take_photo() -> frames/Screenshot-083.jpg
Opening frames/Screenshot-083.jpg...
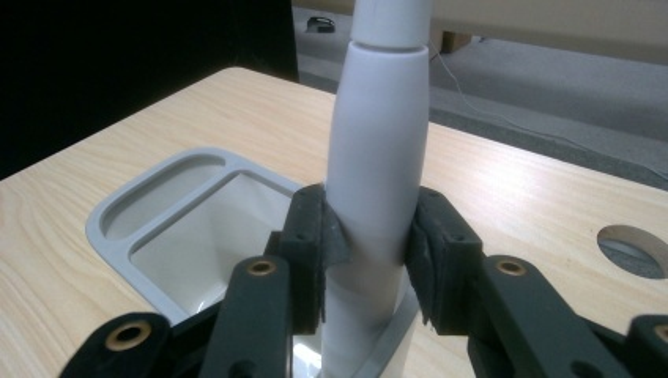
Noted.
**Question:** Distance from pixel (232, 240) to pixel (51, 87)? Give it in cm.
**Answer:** ~75.5cm.

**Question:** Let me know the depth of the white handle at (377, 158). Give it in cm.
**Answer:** ~7.5cm.

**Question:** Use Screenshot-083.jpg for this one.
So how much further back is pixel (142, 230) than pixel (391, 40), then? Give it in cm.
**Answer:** ~8.6cm.

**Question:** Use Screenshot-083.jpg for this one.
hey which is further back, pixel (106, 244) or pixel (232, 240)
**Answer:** Pixel (232, 240).

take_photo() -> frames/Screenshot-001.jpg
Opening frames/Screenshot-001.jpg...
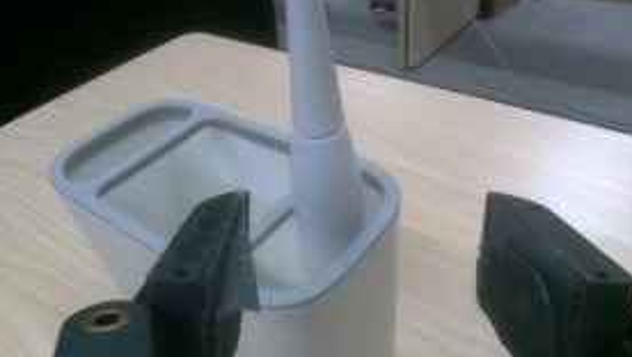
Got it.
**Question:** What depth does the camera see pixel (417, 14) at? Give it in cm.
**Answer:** ~179.4cm.

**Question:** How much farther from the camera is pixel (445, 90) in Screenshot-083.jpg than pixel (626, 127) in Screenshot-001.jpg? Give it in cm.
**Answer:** 29.1cm.

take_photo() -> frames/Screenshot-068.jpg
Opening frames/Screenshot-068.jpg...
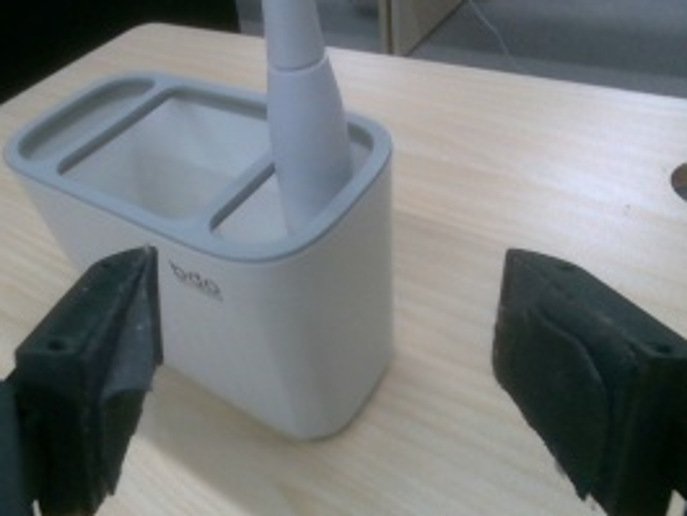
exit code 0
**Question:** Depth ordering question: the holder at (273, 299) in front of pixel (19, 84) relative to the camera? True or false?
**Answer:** True.

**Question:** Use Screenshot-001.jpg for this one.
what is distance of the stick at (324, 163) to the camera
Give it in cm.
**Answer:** ~14.9cm.

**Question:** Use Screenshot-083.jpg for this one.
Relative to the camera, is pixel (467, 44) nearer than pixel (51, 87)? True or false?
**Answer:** False.

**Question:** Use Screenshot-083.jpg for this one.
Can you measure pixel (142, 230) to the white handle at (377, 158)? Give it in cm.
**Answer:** ~12.4cm.

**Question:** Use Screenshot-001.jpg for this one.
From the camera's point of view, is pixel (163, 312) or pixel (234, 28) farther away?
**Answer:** Pixel (234, 28).

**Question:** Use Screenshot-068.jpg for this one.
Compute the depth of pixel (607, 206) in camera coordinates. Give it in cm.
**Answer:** ~32.2cm.

